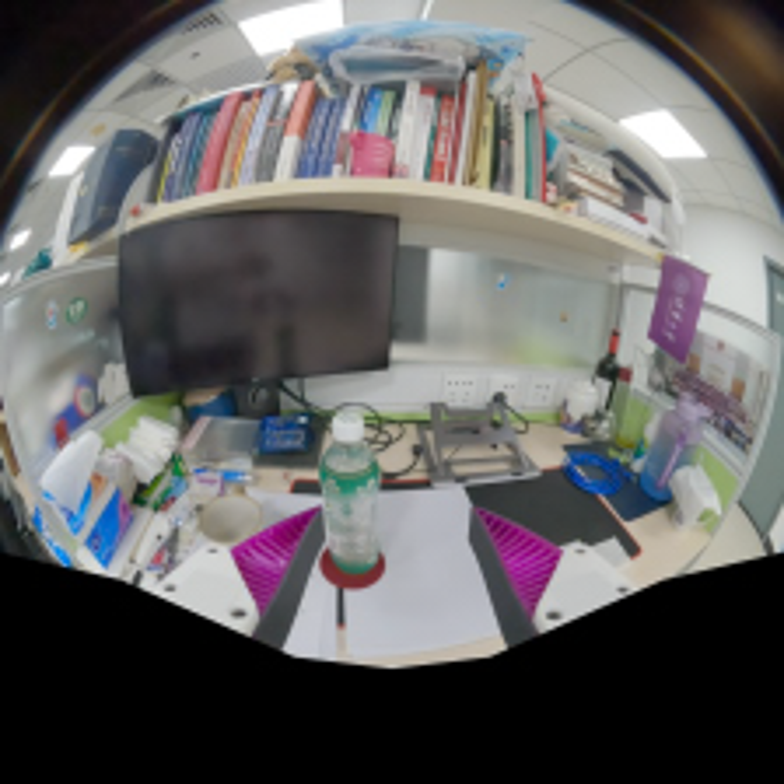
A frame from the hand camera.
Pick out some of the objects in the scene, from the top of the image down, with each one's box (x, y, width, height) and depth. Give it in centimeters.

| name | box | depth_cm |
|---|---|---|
| book | [472, 98, 22, 91] | 38.7 |
| black monitor | [119, 210, 280, 186] | 46.4 |
| dark wine bottle | [592, 329, 28, 81] | 69.2 |
| clear plastic bottle | [318, 410, 64, 164] | 27.3 |
| blue cable coil | [564, 452, 62, 45] | 49.7 |
| black desk mat | [466, 469, 174, 87] | 47.0 |
| white paper sheet | [346, 490, 154, 168] | 32.3 |
| red round coaster | [318, 550, 67, 38] | 33.5 |

